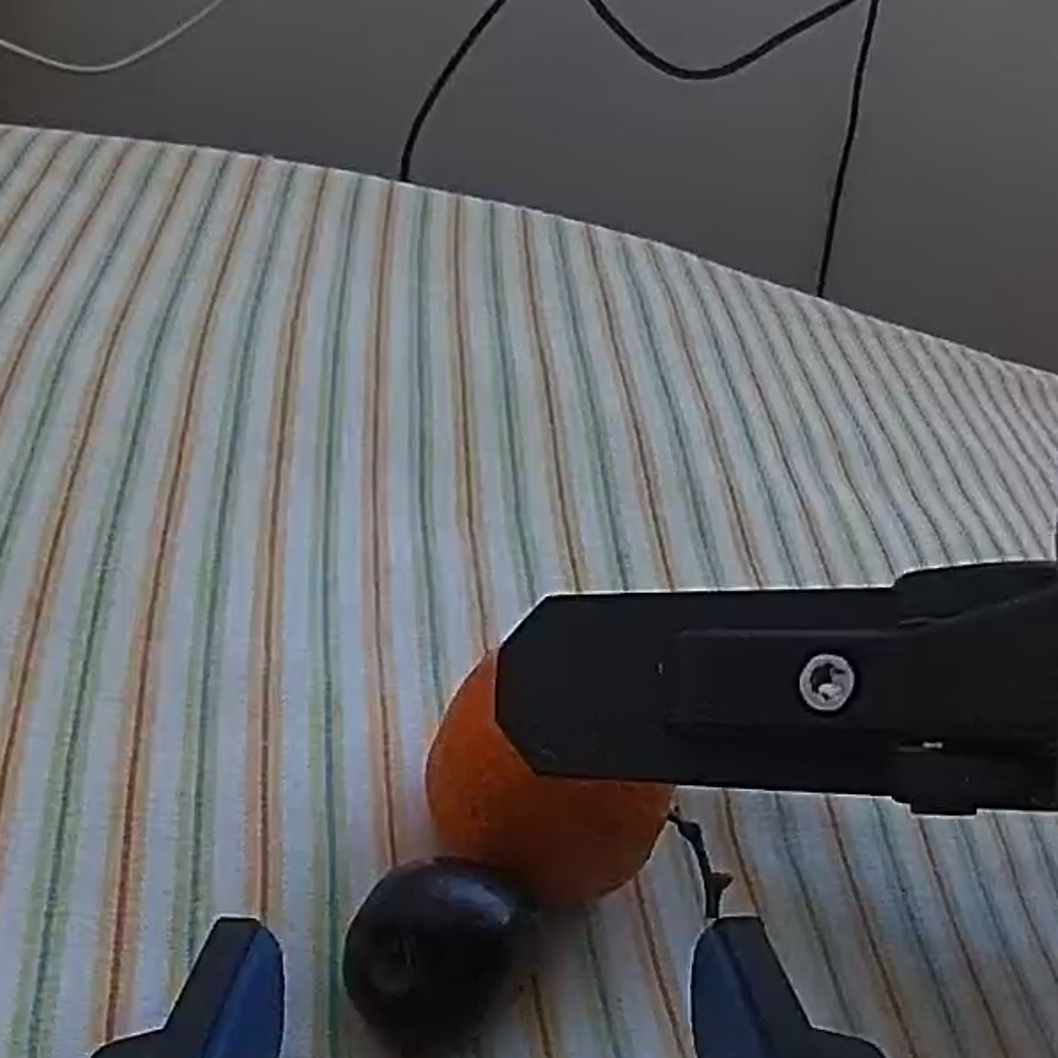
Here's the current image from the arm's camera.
the plum est. width: 1.9 cm
range to the plum: 12.0 cm
dist the plum at column 430, row 956 to the mandarin at column 535, row 805: 2.2 cm
